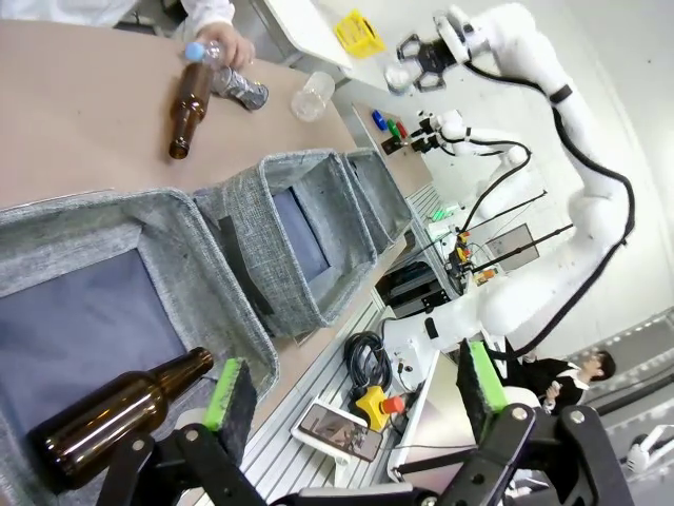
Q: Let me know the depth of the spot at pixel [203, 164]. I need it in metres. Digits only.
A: 0.513
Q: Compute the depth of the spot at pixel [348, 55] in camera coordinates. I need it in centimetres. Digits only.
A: 175.6
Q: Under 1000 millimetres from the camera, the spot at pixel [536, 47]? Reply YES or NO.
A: YES
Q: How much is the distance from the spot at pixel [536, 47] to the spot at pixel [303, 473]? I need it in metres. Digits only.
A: 0.929
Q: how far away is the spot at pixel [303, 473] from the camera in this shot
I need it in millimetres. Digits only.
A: 601
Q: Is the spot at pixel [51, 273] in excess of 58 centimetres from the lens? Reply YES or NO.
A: NO
